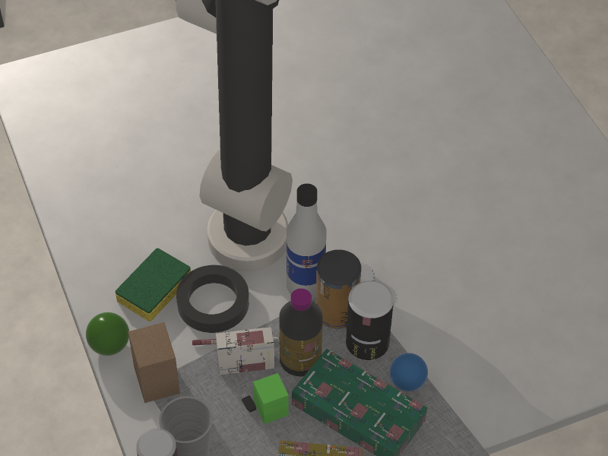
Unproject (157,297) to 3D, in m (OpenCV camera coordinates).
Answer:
(-0.225, 0.107, 2.073)

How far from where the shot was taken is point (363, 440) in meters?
1.927

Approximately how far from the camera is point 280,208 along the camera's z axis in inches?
82.25

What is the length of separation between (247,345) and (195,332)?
13.3 centimetres

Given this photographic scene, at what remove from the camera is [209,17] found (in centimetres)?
192.8

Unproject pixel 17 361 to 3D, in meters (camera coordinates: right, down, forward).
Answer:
(-0.612, 0.284, 2.872)

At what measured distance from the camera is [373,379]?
1.971m

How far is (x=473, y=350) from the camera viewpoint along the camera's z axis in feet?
6.733

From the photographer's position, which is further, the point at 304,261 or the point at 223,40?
the point at 304,261

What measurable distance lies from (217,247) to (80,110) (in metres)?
0.414

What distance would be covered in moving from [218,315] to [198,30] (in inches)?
25.76

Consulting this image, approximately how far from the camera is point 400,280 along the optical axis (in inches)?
83.95

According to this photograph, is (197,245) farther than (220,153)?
Yes

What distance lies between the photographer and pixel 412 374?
1.963m

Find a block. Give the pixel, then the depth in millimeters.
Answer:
[270, 398], 1928 millimeters

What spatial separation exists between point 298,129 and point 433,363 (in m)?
0.519

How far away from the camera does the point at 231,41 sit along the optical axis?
1800 mm

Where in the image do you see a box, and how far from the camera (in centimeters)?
(245, 350), 197.6 centimeters

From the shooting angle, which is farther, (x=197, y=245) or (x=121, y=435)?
(x=197, y=245)
